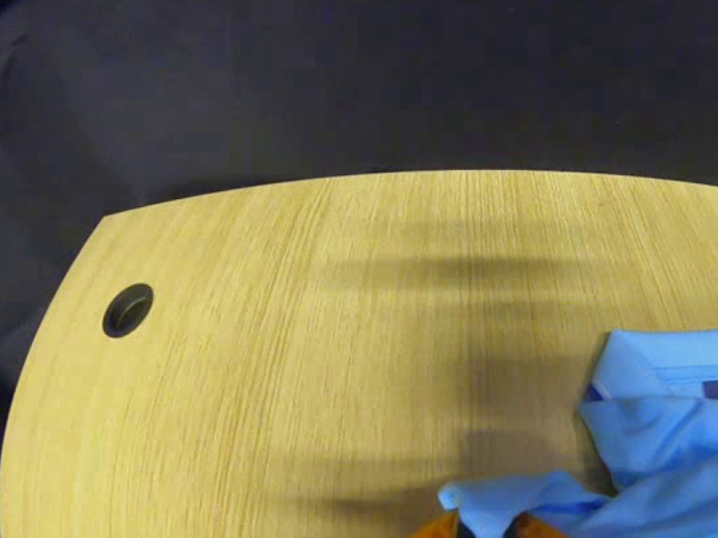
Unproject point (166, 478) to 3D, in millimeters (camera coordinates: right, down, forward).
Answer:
(-146, 150, 242)

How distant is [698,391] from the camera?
0.175m

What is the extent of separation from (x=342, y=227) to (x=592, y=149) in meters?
0.226

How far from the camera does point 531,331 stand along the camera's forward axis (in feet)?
0.828

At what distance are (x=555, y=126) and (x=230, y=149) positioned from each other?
0.282 meters

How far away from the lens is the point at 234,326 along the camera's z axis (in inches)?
12.66

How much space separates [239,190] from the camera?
1.504 feet

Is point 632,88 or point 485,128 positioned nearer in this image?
point 632,88

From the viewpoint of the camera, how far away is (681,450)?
14.5 cm

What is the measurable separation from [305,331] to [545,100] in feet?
0.862

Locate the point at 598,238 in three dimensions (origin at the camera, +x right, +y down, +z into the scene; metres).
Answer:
(0.184, -0.034, 0.295)

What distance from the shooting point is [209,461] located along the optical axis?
24.4cm

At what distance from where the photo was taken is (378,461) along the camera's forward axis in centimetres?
21.7

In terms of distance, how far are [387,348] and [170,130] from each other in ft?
0.998

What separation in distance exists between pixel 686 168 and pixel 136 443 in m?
0.527

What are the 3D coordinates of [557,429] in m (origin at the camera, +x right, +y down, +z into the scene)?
(0.108, 0.101, 0.201)

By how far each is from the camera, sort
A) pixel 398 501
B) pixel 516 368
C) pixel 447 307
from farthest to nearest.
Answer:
pixel 447 307
pixel 516 368
pixel 398 501

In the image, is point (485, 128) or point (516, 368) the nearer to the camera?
point (516, 368)

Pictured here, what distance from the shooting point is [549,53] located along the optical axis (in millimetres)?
243

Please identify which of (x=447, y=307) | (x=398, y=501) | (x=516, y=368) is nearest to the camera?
(x=398, y=501)

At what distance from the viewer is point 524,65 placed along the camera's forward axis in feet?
0.849

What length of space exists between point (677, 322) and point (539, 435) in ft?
0.446

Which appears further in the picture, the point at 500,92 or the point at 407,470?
the point at 500,92
